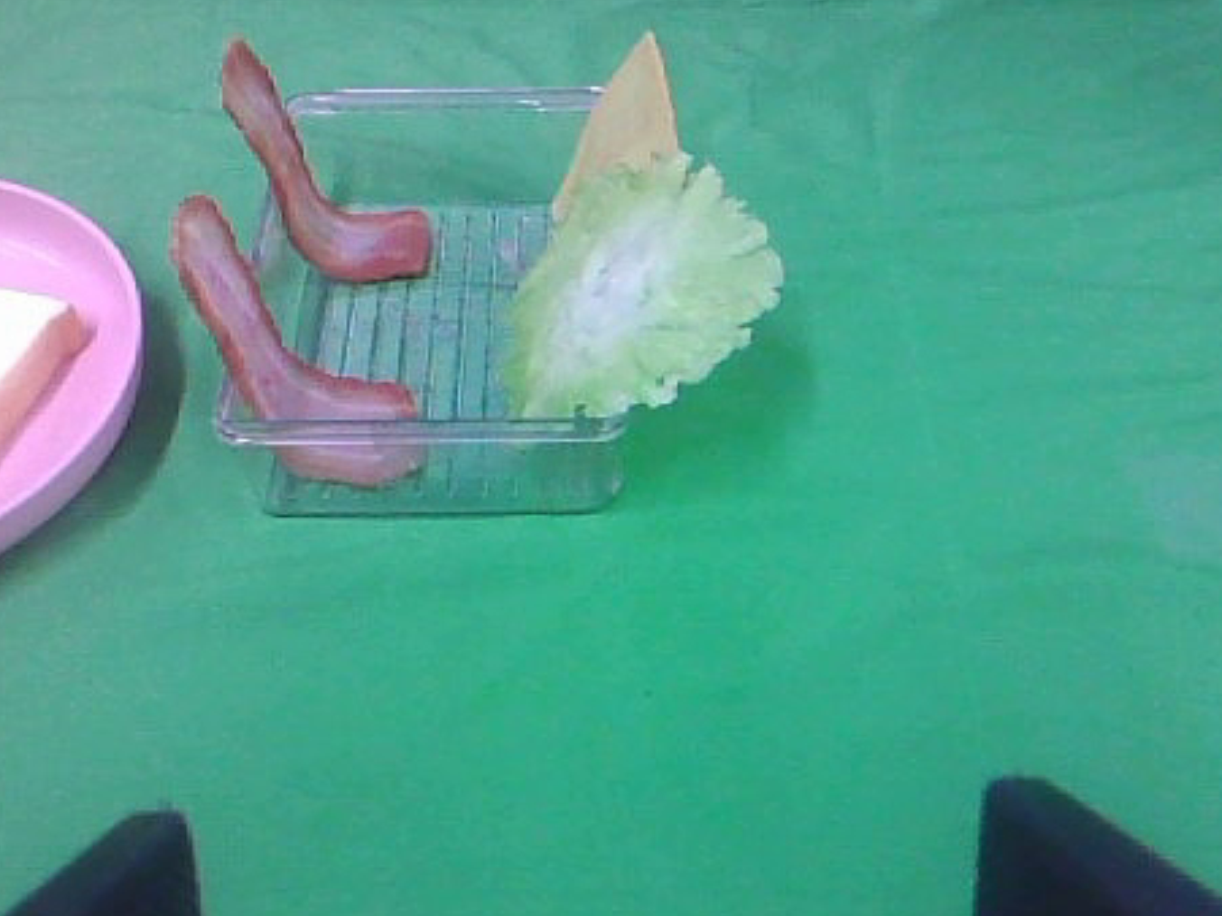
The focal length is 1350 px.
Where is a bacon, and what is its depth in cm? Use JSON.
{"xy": [348, 245], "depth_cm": 53.2}
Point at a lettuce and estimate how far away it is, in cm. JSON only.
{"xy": [657, 272], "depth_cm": 45.1}
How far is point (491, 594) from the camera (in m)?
0.437
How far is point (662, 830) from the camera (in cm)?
38.2
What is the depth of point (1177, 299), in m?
0.525
